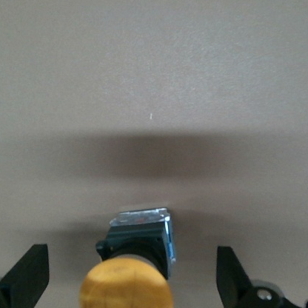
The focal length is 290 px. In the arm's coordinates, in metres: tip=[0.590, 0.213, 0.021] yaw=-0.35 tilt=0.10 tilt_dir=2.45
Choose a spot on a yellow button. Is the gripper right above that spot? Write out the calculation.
Yellow button: at (127, 296)
Spot straight below the gripper: (135, 253)
Offset right in the picture ≈ 0.005 m, after correcting for the viewing angle (in raw pixels, the point is left of the landing spot)
Offset up in the picture ≈ 0.005 m, after correcting for the viewing angle (in raw pixels, the point is below the landing spot)
Picture right, in the arm's axes = (cos(yaw), sin(yaw)) = (cos(-0.35), sin(-0.35)) = (0.939, -0.343)
Picture up, in the arm's axes = (-sin(yaw), cos(yaw)) = (0.343, 0.939)
Move = offset right * picture right + offset up * picture up = 0.005 * (0.939, -0.343) + 0.005 * (0.343, 0.939) = (0.006, 0.003) m
Target = tip + move = (0.590, 0.213) + (0.006, 0.003) = (0.596, 0.216) m
Length of the move = sqrt(0.006^2 + 0.003^2) = 0.007 m
Lined up (within 0.02 m)? 0.007 < 0.02, so yes
